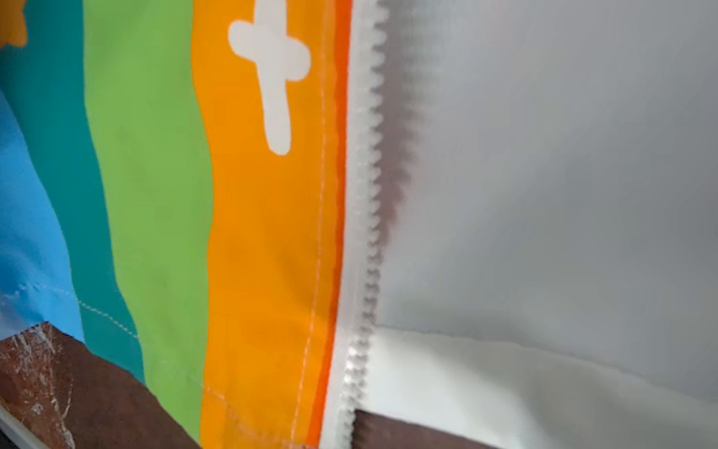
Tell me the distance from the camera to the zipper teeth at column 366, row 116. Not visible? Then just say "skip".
110 millimeters
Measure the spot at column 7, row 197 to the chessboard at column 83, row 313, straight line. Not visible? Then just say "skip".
skip
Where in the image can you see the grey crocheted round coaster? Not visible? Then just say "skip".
skip
